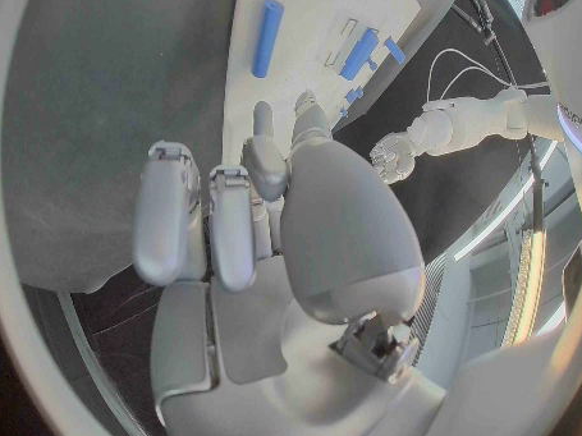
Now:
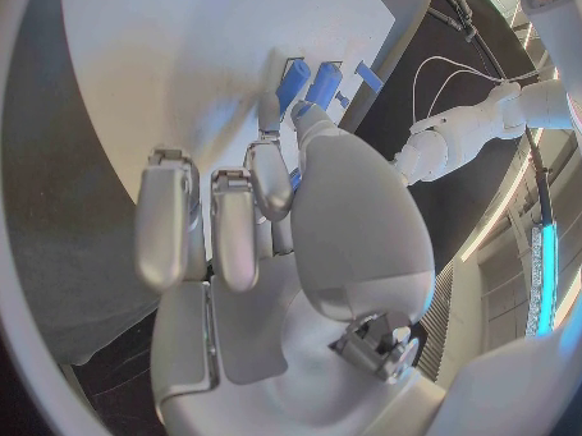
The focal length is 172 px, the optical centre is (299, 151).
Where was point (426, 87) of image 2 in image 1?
[442, 74]
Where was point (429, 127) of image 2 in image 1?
[439, 108]
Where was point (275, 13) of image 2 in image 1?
out of view
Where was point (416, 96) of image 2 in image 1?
[432, 82]
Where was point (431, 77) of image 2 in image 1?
[447, 66]
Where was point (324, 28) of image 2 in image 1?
[370, 4]
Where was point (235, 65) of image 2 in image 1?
[320, 14]
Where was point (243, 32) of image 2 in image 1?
out of view
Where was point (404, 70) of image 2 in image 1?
[424, 56]
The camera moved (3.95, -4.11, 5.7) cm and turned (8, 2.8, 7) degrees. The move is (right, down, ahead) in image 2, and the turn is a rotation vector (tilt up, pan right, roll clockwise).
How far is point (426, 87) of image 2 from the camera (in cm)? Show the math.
In image 1: (442, 74)
Lens distortion: too large to triangulate
Depth by eye: about 56.1 cm
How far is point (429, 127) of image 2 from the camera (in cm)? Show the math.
In image 1: (439, 108)
Lens distortion: too large to triangulate
Depth by eye: about 30.7 cm
